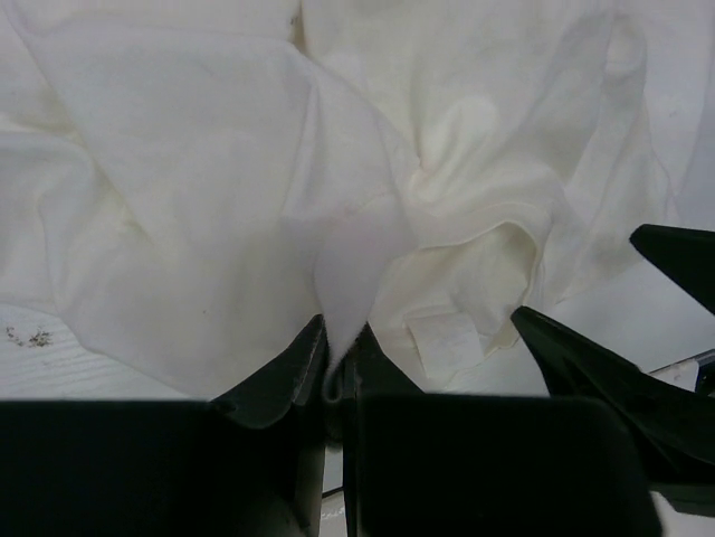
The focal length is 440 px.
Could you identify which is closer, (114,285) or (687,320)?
(114,285)

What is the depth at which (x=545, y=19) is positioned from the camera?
214mm

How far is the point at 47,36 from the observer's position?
6.38 inches

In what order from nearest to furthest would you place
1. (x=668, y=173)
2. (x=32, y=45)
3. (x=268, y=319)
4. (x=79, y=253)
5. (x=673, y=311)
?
(x=32, y=45) → (x=79, y=253) → (x=268, y=319) → (x=668, y=173) → (x=673, y=311)

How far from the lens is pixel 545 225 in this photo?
0.794 ft

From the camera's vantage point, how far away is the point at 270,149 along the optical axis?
0.207 meters

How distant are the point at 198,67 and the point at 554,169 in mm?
207

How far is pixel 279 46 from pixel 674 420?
0.202 meters

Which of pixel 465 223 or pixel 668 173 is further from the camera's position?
pixel 668 173

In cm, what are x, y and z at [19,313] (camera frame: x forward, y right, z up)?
(18.4, -14.3, -1.6)

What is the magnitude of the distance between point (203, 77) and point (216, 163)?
0.119ft

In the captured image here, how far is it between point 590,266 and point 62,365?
1.049 ft

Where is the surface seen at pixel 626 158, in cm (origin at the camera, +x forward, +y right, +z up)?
(28.6, 18.1, 7.7)

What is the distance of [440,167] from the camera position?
238mm

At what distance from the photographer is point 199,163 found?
19.7cm

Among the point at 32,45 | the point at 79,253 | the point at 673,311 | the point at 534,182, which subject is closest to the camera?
the point at 32,45

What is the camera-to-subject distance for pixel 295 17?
0.191m

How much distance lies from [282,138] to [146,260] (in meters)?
0.086

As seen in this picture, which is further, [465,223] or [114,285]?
[465,223]

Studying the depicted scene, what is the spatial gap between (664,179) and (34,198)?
0.375 metres

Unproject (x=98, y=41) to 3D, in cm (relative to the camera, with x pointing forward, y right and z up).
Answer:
(16.9, -9.9, 9.1)

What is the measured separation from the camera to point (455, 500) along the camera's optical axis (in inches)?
1.30

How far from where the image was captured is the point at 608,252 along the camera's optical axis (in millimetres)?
301
